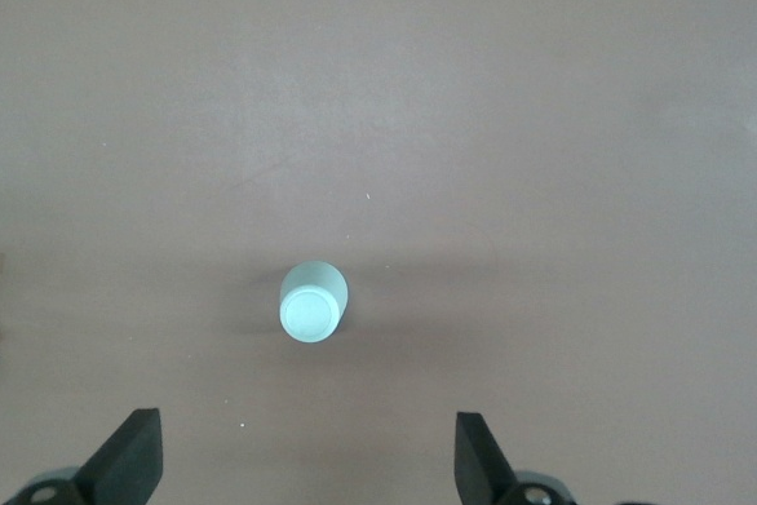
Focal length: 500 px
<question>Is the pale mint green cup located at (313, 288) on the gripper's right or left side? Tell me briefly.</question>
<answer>Should be left.</answer>
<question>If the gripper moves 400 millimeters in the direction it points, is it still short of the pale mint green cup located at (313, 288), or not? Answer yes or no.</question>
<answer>No.</answer>
